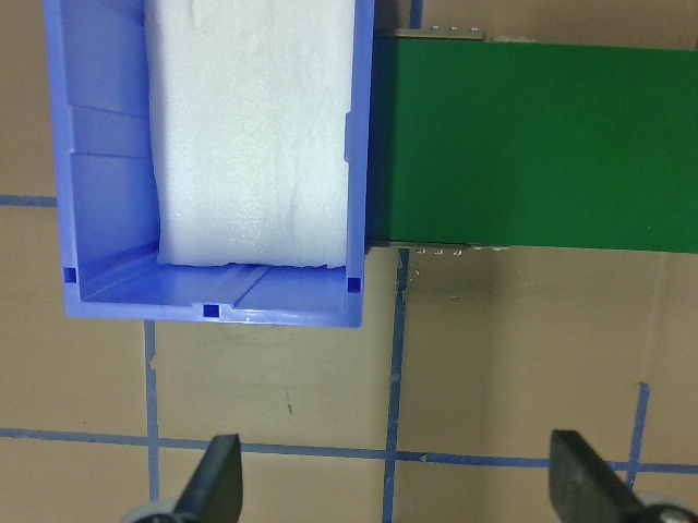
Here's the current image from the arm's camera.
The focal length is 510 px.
[request] Guess how far point (218, 195) is from the lens.
A: 17 in B: 33 in C: 47 in D: 24 in
[reply] A
[request] Point (593, 158) is how far from the camera?
A: 7 in B: 4 in C: 15 in D: 30 in
[reply] C
[request] What's the length of the vector from point (28, 287) to point (218, 195)?
A: 4 in B: 2 in C: 1 in D: 9 in
[reply] D
[request] Give me the difference in range between point (28, 287) and point (453, 63), the first being farther.
A: 1 in B: 5 in C: 3 in
[reply] B
[request] Could you work out the distance between point (453, 63) and point (153, 94)?
A: 9 in B: 20 in
[reply] A
